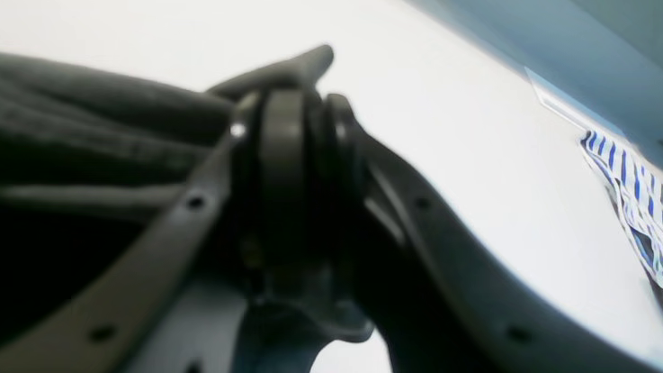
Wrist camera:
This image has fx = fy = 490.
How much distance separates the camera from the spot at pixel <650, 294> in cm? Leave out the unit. 59.4
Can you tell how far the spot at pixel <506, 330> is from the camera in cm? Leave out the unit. 6.0
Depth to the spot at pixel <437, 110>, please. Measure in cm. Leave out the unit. 53.9
